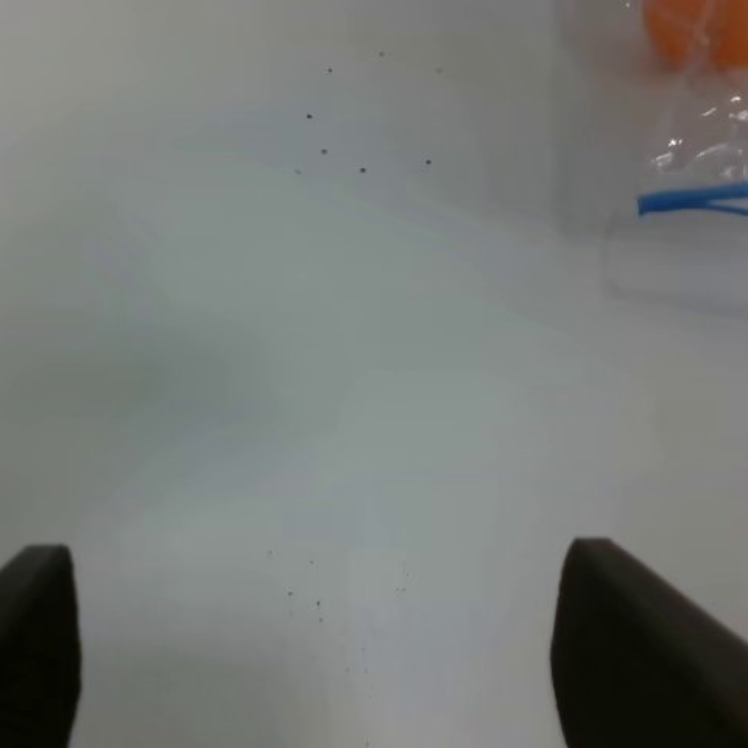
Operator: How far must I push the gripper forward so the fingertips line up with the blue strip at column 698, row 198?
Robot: 0.345m
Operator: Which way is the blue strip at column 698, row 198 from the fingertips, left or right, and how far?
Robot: Right: 0.191m
